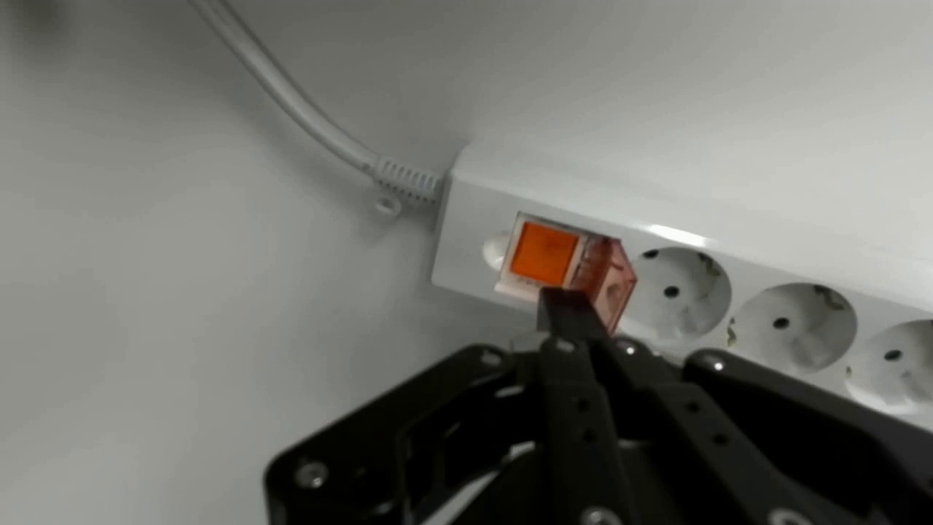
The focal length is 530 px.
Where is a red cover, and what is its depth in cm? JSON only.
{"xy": [614, 285], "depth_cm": 17.5}
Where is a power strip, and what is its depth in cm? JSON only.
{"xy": [735, 273], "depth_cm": 17.8}
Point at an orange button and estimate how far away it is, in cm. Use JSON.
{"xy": [544, 253], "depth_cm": 18.5}
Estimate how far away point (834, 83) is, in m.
0.184
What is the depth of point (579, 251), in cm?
18.3
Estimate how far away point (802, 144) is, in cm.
19.5
